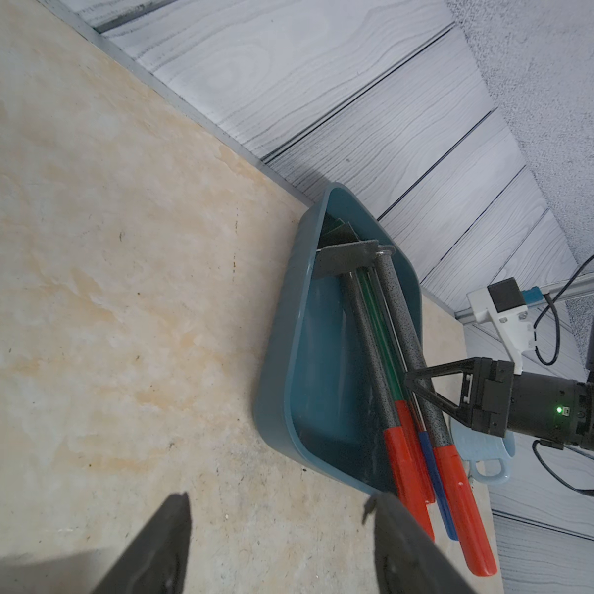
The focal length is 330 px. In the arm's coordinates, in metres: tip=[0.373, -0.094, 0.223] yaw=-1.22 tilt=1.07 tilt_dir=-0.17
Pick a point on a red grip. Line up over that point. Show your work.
Red grip: at (473, 539)
Spot straight below the gripper: (77, 481)
Gap right in the picture ≈ 0.330 m
Gap up in the picture ≈ -0.054 m
Picture right, in the arm's axes = (cos(yaw), sin(yaw)) = (cos(-1.22), sin(-1.22)) = (0.344, -0.939)
Picture up, in the arm's axes = (-sin(yaw), cos(yaw)) = (0.939, 0.344)
Move = gap right · picture right + gap up · picture up = 0.330 · (0.344, -0.939) + (-0.054) · (0.939, 0.344) = (0.063, -0.328) m
Goal = tip + move = (0.373, -0.094) + (0.063, -0.328) = (0.436, -0.422) m
Length of the move = √(0.063² + (-0.328)²) = 0.334 m
Lined up before moving (within 0.02 m)? 0.334 ≥ 0.02, so no
